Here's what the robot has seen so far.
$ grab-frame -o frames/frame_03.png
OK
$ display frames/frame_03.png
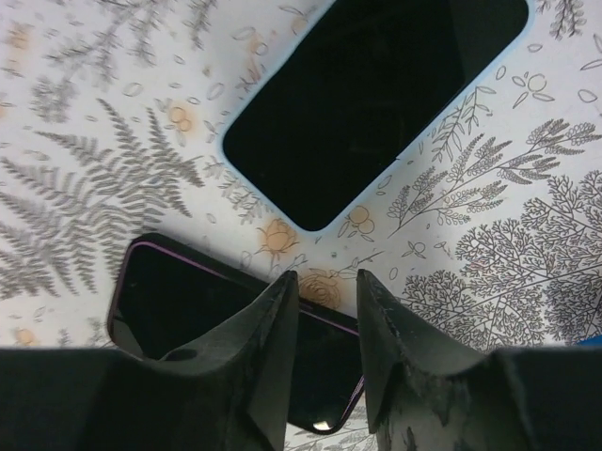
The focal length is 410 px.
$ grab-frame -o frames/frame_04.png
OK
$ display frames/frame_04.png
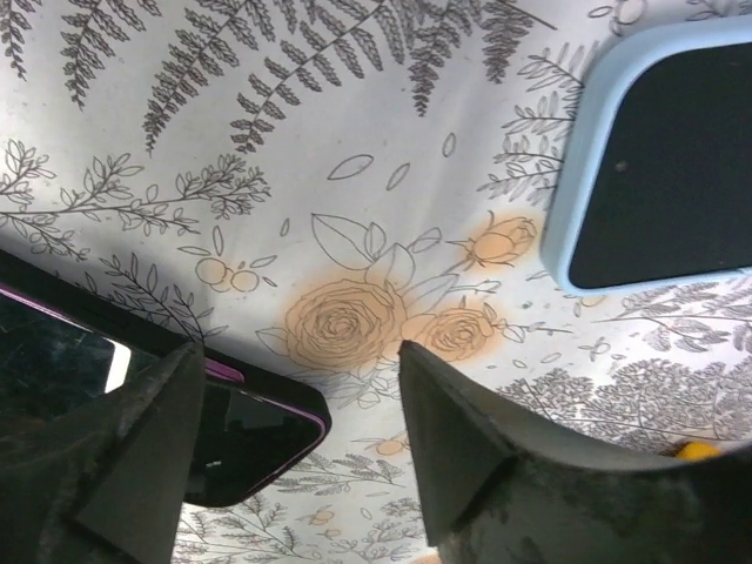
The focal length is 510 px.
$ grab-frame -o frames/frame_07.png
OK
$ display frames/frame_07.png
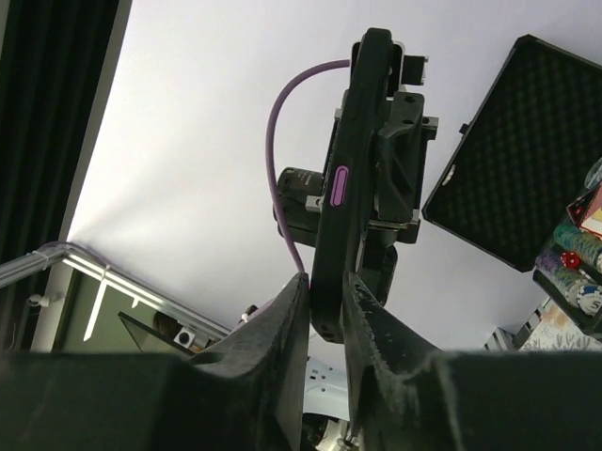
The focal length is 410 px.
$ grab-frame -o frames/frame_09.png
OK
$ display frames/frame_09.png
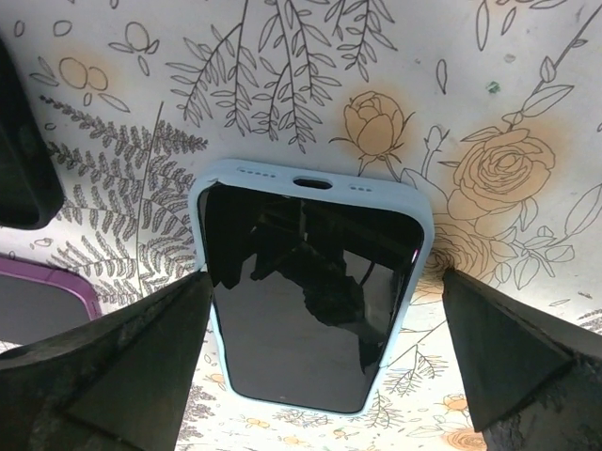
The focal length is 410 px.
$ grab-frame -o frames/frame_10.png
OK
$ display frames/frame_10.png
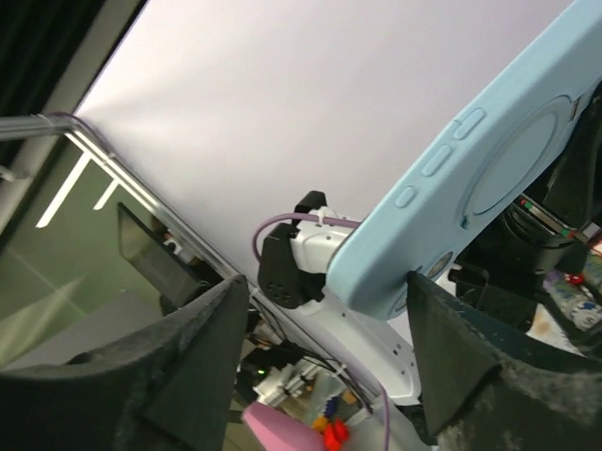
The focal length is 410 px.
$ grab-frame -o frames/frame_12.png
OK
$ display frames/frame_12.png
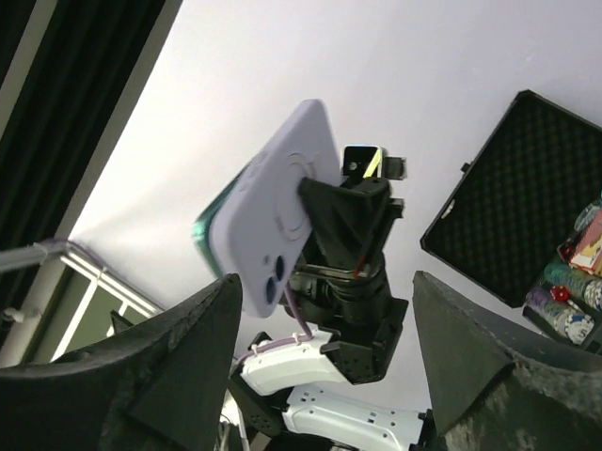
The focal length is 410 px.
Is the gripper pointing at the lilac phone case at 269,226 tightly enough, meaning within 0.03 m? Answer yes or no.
no
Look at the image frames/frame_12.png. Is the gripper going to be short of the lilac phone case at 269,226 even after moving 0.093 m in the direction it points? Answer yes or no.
no
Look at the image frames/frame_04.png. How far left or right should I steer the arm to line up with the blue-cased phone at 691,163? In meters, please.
right 0.101
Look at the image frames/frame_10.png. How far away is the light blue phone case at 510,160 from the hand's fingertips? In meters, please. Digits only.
0.076
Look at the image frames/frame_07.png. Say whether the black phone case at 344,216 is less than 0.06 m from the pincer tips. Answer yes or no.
yes
